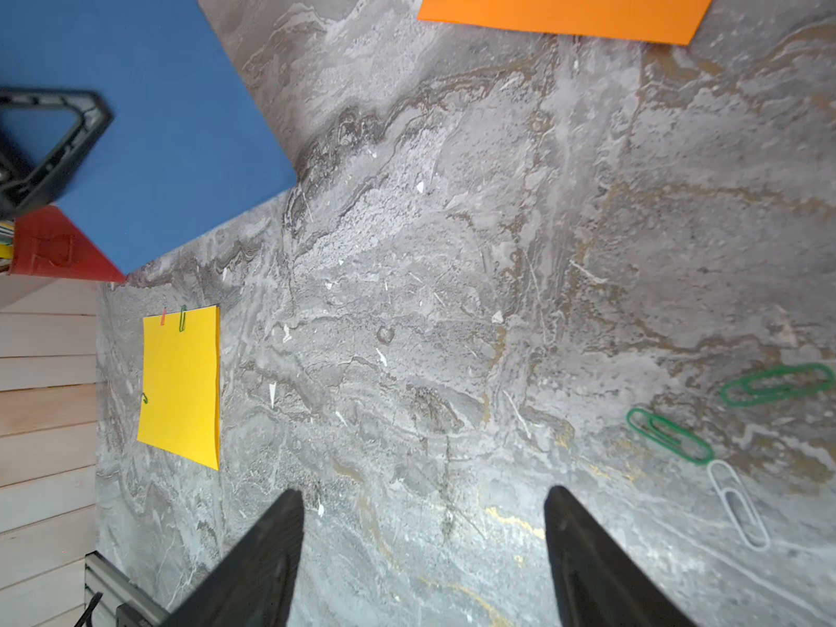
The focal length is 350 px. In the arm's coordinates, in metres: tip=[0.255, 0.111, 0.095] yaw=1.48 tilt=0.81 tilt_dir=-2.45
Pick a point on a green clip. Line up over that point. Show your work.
Green clip: pixel (782, 390)
Going straight down, the gripper lands at: (537, 437)
Offset right in the image ≈ 0.083 m
Offset up in the image ≈ 0.028 m
Image right, in the arm's axes = (cos(yaw), sin(yaw)) = (cos(1.48), sin(1.48)) = (0.091, 0.996)
Image up, in the arm's axes = (-sin(yaw), cos(yaw)) = (-0.996, 0.091)
Move = offset right × image right + offset up × image up = 0.083 × (0.091, 0.996) + 0.028 × (-0.996, 0.091) = (-0.020, 0.085) m
Goal = tip + move = (0.255, 0.111) + (-0.020, 0.085) = (0.235, 0.196) m
Length of the move = √((-0.020)² + 0.085²) = 0.087 m
Lined up already (within 0.02 m)? 0.087 ≥ 0.02, so no
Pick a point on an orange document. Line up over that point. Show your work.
Orange document: pixel (650, 20)
Going straight down, the gripper lands at: (537, 437)
Offset right in the image ≈ 0.051 m
Offset up in the image ≈ 0.161 m
Image right, in the arm's axes = (cos(yaw), sin(yaw)) = (cos(1.48), sin(1.48)) = (0.091, 0.996)
Image up, in the arm's axes = (-sin(yaw), cos(yaw)) = (-0.996, 0.091)
Move = offset right × image right + offset up × image up = 0.051 × (0.091, 0.996) + 0.161 × (-0.996, 0.091) = (-0.156, 0.065) m
Goal = tip + move = (0.255, 0.111) + (-0.156, 0.065) = (0.099, 0.176) m
Length of the move = √((-0.156)² + 0.065²) = 0.169 m
Lined up already (within 0.02 m)? 0.169 ≥ 0.02, so no
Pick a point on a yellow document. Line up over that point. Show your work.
Yellow document: pixel (180, 401)
Going straight down, the gripper lands at: (537, 437)
Offset right in the image ≈ -0.407 m
Offset up in the image ≈ -0.027 m (measured parallel to the ground, though from here the point appears above the landing spot)
Image right, in the arm's axes = (cos(yaw), sin(yaw)) = (cos(1.48), sin(1.48)) = (0.091, 0.996)
Image up, in the arm's axes = (-sin(yaw), cos(yaw)) = (-0.996, 0.091)
Move = offset right × image right + offset up × image up = -0.407 × (0.091, 0.996) + (-0.027) × (-0.996, 0.091) = (-0.010, -0.408) m
Goal = tip + move = (0.255, 0.111) + (-0.010, -0.408) = (0.245, -0.297) m
Length of the move = √((-0.010)² + (-0.408)²) = 0.408 m
Lined up already (within 0.02 m)? 0.408 ≥ 0.02, so no
